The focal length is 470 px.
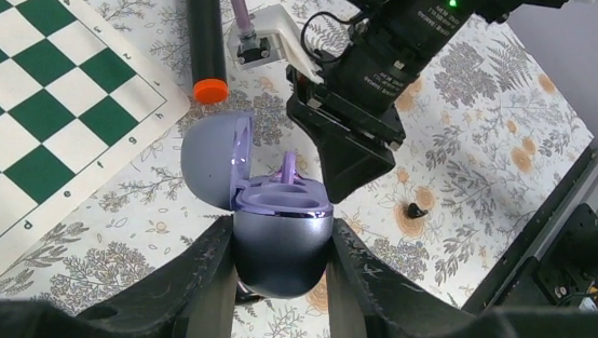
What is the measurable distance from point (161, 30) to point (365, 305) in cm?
44.8

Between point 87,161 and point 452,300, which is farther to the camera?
point 452,300

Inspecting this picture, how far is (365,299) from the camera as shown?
83mm

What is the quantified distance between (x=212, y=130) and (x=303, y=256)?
41 millimetres

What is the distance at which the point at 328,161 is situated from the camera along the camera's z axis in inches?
15.46

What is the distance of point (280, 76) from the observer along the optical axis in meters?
0.521

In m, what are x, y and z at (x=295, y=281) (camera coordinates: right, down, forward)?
(-0.001, 0.029, 0.122)

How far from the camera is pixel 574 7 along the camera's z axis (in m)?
0.784

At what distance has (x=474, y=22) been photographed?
2.563 feet

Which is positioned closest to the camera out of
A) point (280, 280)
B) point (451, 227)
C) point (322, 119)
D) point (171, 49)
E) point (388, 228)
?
point (280, 280)

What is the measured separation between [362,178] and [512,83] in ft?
1.579

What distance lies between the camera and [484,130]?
66.8 centimetres

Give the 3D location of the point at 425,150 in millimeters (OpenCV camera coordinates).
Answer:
(159, -23, 587)

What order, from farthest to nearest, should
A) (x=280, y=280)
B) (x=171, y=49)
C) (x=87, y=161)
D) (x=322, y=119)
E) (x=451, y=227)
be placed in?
(x=451, y=227) > (x=171, y=49) > (x=87, y=161) > (x=322, y=119) > (x=280, y=280)

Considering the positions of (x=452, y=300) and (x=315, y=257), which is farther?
(x=452, y=300)

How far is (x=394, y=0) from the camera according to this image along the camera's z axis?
32.3cm

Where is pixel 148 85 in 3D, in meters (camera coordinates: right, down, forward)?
(-0.142, -0.078, 0.434)

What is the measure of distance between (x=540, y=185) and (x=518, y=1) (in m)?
0.469

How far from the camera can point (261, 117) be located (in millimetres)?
484

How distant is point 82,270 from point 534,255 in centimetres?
53.2

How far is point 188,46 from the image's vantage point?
0.476 metres

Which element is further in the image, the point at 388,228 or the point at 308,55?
the point at 388,228

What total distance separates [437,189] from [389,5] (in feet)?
0.980
